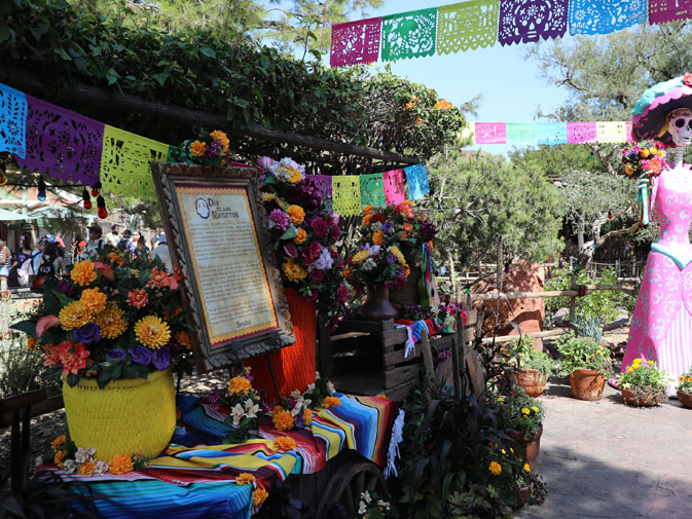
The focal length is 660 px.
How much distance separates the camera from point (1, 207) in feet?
56.3

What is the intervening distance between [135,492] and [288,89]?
2498 mm

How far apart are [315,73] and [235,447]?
2.52 m

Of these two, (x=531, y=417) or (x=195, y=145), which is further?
(x=531, y=417)

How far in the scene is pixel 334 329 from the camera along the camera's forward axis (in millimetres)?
3954

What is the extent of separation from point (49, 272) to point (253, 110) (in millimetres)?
1513

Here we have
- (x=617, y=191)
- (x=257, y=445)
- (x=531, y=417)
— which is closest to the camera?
(x=257, y=445)

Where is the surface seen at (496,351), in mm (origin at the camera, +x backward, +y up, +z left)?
(-4672, -668, -1083)

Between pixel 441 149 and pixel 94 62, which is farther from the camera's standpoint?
pixel 441 149

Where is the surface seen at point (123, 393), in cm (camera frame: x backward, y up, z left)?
(-242, -48, 80)

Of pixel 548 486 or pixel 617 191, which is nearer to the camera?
pixel 548 486

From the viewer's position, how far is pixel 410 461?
10.9 feet

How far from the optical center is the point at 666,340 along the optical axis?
668 centimetres

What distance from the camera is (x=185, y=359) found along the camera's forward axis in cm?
271

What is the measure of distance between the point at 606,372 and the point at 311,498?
17.1 feet

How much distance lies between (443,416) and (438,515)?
517mm

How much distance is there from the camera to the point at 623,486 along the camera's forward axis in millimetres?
4350

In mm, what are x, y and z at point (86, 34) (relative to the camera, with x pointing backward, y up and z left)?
(-2910, 943, 1084)

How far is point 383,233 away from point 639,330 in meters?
4.39

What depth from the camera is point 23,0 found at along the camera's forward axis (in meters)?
2.51

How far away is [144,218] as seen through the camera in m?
13.8

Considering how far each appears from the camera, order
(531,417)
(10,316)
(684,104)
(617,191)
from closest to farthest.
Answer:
(531,417)
(684,104)
(10,316)
(617,191)

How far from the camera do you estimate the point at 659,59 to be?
18.3m
